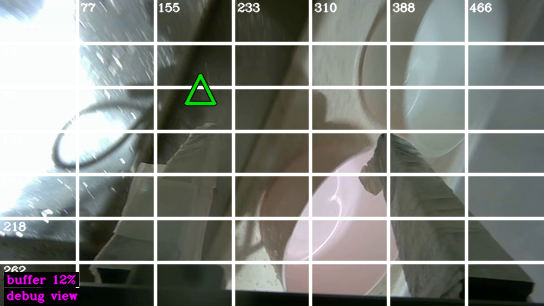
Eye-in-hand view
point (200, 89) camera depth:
29.1 centimeters
